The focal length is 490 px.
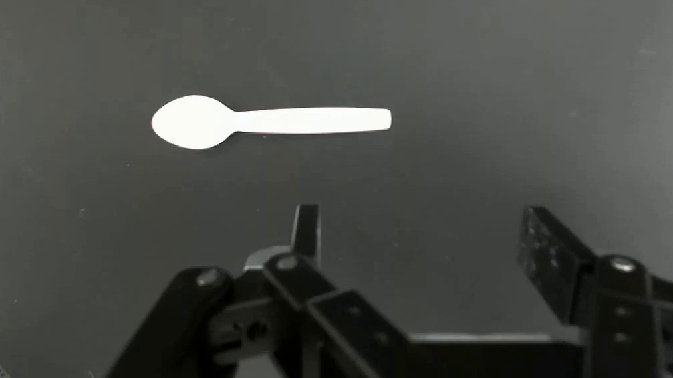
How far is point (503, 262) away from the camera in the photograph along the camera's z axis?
245mm

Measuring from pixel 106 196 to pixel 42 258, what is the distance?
0.318 ft

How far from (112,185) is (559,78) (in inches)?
11.36

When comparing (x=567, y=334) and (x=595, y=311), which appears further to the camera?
(x=567, y=334)

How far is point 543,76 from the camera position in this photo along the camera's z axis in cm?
21.9

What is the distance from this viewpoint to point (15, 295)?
16.23 inches

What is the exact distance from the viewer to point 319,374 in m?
0.102

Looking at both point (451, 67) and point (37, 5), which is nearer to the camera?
point (451, 67)

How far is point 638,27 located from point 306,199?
17.9 centimetres

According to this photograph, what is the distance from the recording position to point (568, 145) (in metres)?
0.222

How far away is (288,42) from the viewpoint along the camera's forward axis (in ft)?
0.868

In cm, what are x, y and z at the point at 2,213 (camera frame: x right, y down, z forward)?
(-27.2, 2.0, 39.7)

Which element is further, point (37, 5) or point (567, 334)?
point (37, 5)

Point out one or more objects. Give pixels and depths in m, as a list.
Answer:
- white spoon [304,121]: 0.271 m
- black table [438,32]: 0.232 m

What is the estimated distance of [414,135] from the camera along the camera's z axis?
0.248 meters

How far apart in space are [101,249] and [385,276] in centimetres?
21.8

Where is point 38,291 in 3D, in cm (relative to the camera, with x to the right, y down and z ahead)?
(-24.2, 8.3, 39.9)

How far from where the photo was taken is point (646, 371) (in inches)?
3.10
